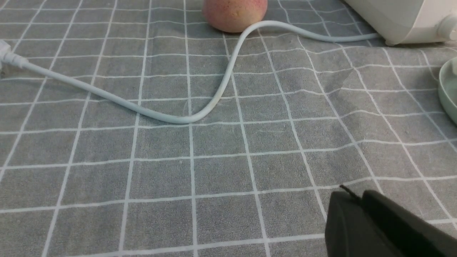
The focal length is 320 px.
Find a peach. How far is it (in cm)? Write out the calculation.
Pixel: (230, 15)
Edges: (204, 16), (263, 16)
Apparent size = 263 - 204 = 59 px
Real size ≈ 7.3 cm
Depth = focal length · real size / apparent size = 320 · 7.3 / 59 = 39.6 cm
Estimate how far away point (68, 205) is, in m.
0.218
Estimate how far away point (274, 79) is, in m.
0.358
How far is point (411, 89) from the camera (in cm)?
35.4
